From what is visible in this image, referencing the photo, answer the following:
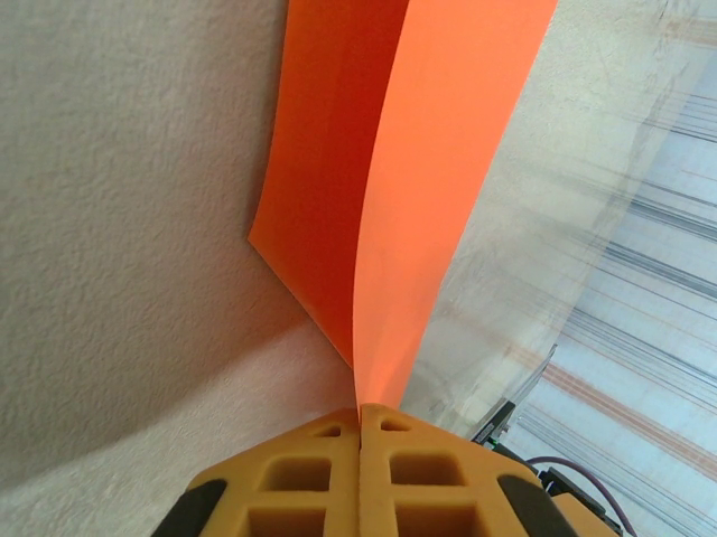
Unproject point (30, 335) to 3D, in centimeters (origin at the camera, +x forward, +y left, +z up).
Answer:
(6.0, 4.5, -1.0)

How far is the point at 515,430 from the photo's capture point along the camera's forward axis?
77.3 cm

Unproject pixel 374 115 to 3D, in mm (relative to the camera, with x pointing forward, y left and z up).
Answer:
(66, -3, 23)

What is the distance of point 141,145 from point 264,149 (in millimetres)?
22

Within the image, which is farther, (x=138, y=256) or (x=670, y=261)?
(x=670, y=261)

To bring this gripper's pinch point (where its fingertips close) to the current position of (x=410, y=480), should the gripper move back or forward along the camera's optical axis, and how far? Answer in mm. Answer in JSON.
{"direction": "back", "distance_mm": 21}

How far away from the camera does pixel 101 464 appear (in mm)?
81

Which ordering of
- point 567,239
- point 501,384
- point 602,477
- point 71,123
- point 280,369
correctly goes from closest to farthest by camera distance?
point 71,123, point 280,369, point 567,239, point 501,384, point 602,477

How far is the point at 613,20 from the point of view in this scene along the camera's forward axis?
18.7 centimetres

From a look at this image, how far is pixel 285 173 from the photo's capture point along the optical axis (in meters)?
0.075

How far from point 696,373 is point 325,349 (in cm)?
69.0

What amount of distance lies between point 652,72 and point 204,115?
0.343m

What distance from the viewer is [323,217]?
0.243 feet

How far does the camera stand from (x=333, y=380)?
0.462ft

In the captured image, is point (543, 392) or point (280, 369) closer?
point (280, 369)

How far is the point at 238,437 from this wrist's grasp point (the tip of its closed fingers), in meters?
0.038

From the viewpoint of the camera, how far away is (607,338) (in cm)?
66.1

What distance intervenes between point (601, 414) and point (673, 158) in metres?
0.398

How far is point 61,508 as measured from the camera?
0.259 ft

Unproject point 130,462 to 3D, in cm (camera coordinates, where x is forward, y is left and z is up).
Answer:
(8.7, 4.5, -4.0)

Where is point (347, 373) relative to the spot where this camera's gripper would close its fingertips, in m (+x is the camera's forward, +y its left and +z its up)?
(0.052, 0.003, -0.002)

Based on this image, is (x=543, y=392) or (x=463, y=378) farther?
(x=543, y=392)

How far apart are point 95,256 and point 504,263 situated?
8.19 inches

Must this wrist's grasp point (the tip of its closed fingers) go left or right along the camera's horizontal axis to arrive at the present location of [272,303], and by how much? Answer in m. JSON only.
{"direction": "left", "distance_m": 0.019}

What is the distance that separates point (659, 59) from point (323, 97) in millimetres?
329

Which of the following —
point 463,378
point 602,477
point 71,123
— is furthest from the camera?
point 602,477

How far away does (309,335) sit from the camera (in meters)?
0.117
